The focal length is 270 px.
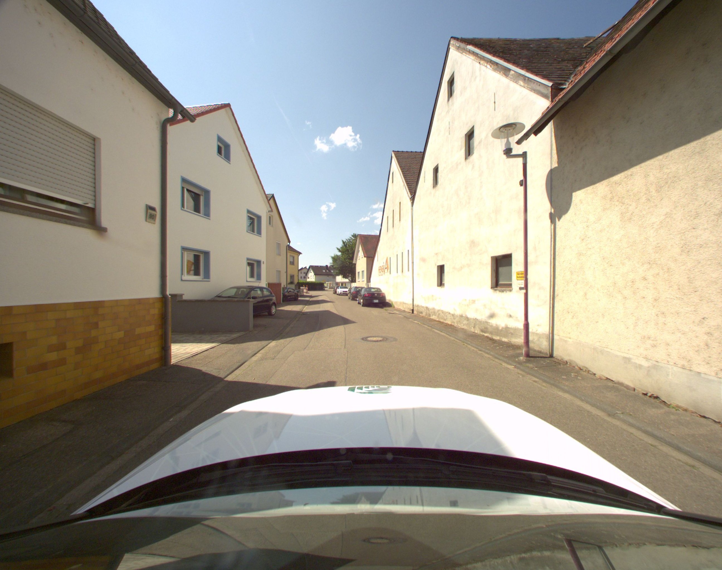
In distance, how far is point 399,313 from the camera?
583 inches

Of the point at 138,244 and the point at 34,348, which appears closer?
the point at 34,348

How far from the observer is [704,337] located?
3113 millimetres

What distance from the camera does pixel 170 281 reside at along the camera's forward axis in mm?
5281

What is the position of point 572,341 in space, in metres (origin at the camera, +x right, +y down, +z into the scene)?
(3.91, 1.09, 5.11)

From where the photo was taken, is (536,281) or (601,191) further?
(536,281)

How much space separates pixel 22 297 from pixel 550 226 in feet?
27.2

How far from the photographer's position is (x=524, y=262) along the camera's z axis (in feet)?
19.2

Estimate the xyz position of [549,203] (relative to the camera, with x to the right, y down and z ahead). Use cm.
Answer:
(392, -167, 576)

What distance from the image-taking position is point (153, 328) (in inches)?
190

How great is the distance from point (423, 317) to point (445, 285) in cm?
251

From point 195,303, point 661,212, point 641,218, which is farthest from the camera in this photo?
point 195,303

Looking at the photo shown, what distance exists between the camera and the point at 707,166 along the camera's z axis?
310 centimetres

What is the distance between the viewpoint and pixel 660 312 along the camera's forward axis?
3.60m

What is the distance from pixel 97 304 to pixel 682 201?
7.85 meters

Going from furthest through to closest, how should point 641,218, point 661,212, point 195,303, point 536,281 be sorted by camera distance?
point 195,303
point 536,281
point 641,218
point 661,212

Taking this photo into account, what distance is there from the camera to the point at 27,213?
307 cm

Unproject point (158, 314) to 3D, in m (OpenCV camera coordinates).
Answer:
(-3.81, 0.57, 4.96)

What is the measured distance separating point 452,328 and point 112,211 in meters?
9.16

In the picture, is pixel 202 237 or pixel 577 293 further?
pixel 202 237

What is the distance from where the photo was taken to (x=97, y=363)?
12.6 ft

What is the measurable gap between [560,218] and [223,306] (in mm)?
9665

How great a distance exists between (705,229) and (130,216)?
7863 millimetres
